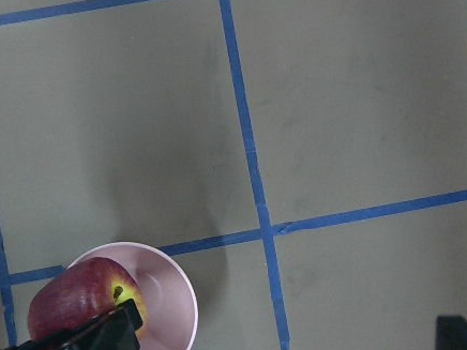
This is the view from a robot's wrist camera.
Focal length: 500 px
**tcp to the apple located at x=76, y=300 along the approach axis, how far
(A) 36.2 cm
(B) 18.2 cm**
(B) 18.2 cm

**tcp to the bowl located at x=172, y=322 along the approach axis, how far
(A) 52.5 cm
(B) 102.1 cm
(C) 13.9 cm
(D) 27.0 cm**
(D) 27.0 cm

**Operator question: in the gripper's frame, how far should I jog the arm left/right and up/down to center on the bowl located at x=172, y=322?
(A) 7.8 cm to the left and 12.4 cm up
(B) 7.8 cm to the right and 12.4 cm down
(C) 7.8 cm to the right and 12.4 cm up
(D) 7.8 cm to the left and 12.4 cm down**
(D) 7.8 cm to the left and 12.4 cm down

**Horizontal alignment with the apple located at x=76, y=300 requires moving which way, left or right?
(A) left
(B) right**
(A) left

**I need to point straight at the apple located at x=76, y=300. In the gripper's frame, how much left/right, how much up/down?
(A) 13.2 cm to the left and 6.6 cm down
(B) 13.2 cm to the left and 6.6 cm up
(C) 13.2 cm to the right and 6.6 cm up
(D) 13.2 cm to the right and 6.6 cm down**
(A) 13.2 cm to the left and 6.6 cm down

